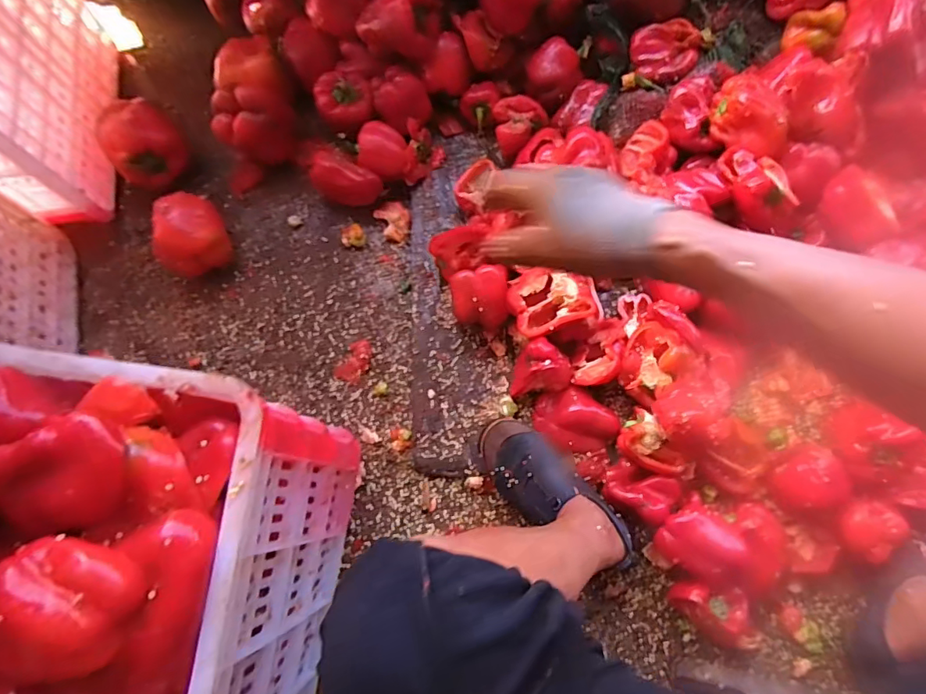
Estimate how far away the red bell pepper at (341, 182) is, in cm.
73.7
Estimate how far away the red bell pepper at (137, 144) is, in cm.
75.0
